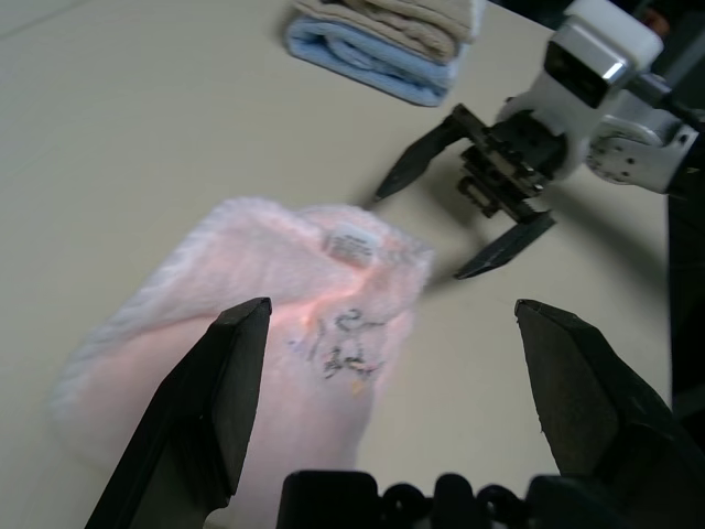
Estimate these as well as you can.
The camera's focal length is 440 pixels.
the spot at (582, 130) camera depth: 27.8 cm
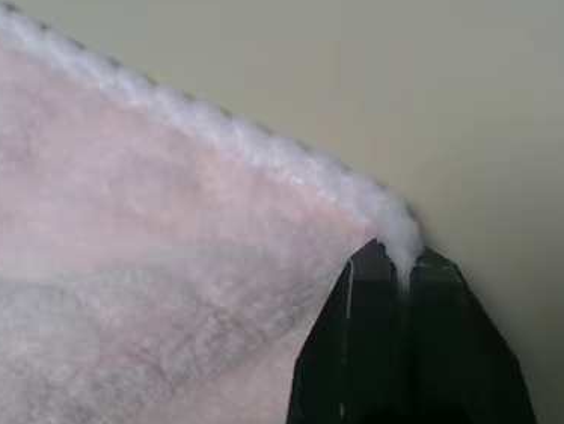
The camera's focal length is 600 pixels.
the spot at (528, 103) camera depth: 13.7 cm
